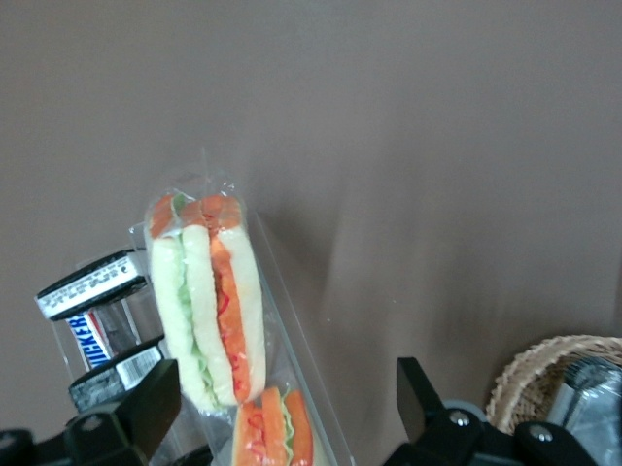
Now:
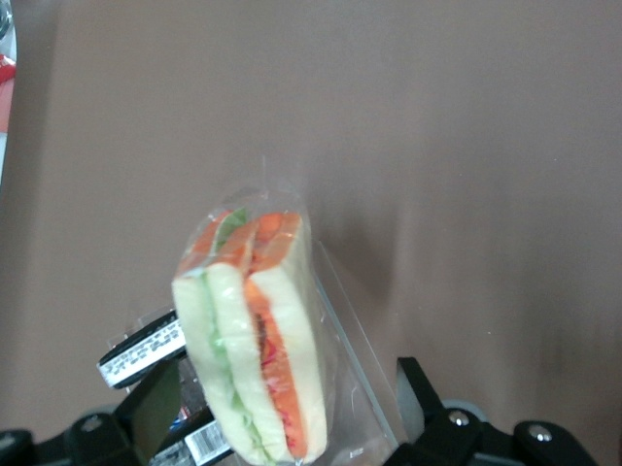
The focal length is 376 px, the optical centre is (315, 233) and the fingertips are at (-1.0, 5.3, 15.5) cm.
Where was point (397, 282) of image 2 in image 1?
[325, 256]
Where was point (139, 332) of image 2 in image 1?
[79, 270]
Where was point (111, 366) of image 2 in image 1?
[49, 299]
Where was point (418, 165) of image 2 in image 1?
[352, 160]
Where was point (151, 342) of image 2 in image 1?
[90, 279]
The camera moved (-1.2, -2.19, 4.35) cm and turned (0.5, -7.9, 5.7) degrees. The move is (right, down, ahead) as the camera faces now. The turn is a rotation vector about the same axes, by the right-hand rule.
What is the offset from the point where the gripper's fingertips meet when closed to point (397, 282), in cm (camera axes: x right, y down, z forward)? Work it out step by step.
Match in image 1: (325, 256)
Lens distortion: small
Corrected for the turn = (325, 256) rotated by (-0.5, 7.9, -5.7) degrees = (380, 256)
Disparity in y = 256 - 282 = -26 px
Pixels from centre = 256 - 233 = 23 px
Depth = (focal length * move down - pixels from centre * move ahead) / disparity = (376 * (-2.19) - 23 * 4.35) / (-26) = (-823.44 - 100.05) / (-26) = -923.49 / (-26) = 35.5 cm
Right of the camera = (x - centre x) * depth / focal length = (397 - 315) * 35.5 / 376 = 7.7 cm
Down from the camera = (y - centre y) * depth / focal length = (282 - 233) * 35.5 / 376 = 4.6 cm
Offset = (right, down, depth) - fingertips = (7.7, 4.6, 35.5) - (-1.0, 5.3, 15.5) = (8.7, -0.7, 20.0) cm
Between the fingers? no
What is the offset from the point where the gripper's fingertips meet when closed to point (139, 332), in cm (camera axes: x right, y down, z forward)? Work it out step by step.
Match in image 1: (79, 270)
Lens distortion: small
Corrected for the turn = (79, 270) rotated by (-0.5, 7.9, -5.7) degrees = (150, 290)
Disparity in y = 290 - 332 = -42 px
Pixels from centre = 290 - 233 = 57 px
Depth = (focal length * move down - pixels from centre * move ahead) / disparity = (376 * (-2.19) - 57 * 4.35) / (-42) = (-823.44 - 247.95) / (-42) = -1071.39 / (-42) = 25.5 cm
Right of the camera = (x - centre x) * depth / focal length = (139 - 315) * 25.5 / 376 = -11.9 cm
Down from the camera = (y - centre y) * depth / focal length = (332 - 233) * 25.5 / 376 = 6.7 cm
Offset = (right, down, depth) - fingertips = (-11.9, 6.7, 25.5) - (-1.0, 5.3, 15.5) = (-10.9, 1.4, 10.0) cm
Between the fingers? no
